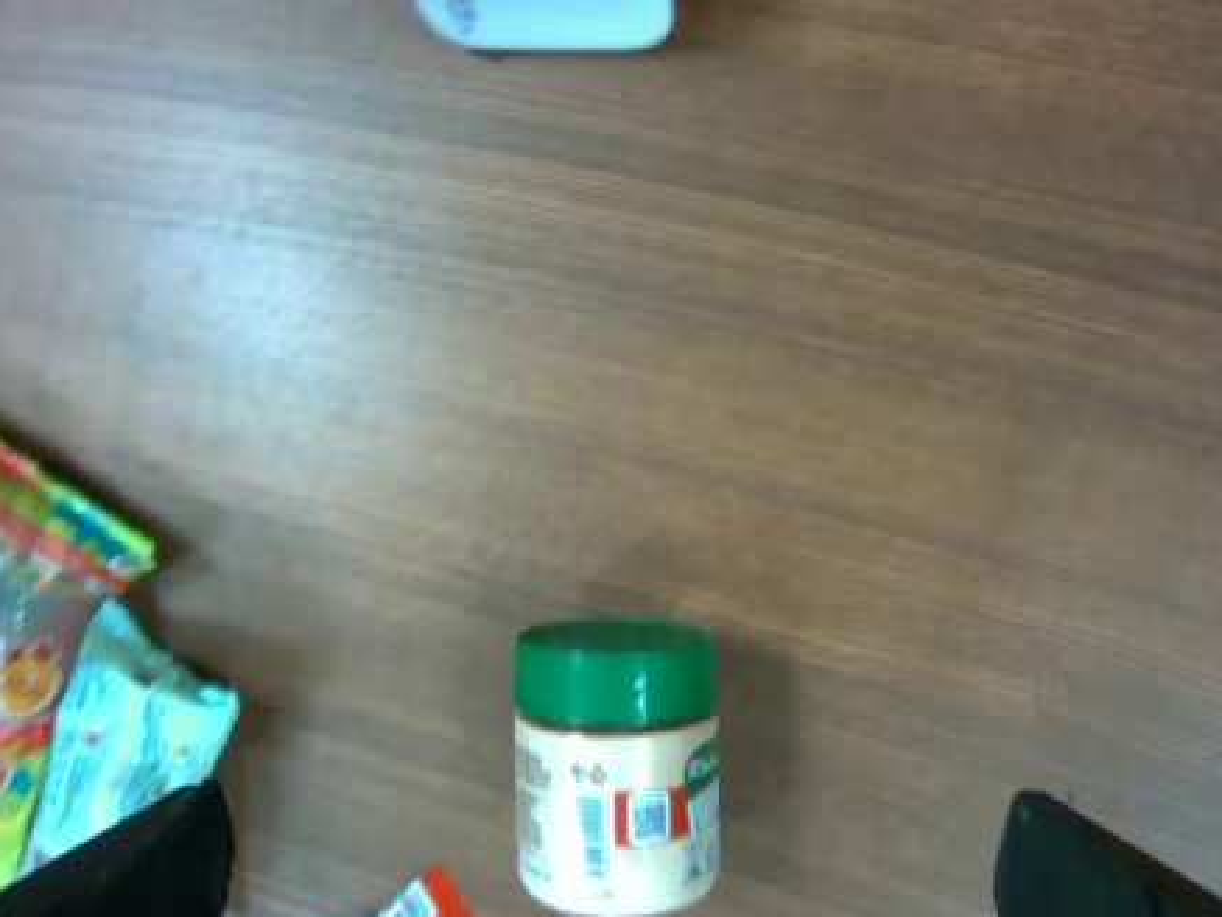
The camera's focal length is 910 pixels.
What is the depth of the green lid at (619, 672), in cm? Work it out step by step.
Real size ≈ 6.2 cm
Edges: (515, 672), (714, 672)
Size in the image = 714 - 515 = 199 px
Depth = focal length · real size / size in the image = 910 · 6.2 / 199 = 28.4 cm
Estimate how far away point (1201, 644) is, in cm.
30.3
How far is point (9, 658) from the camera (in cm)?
33.9
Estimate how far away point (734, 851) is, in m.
0.330
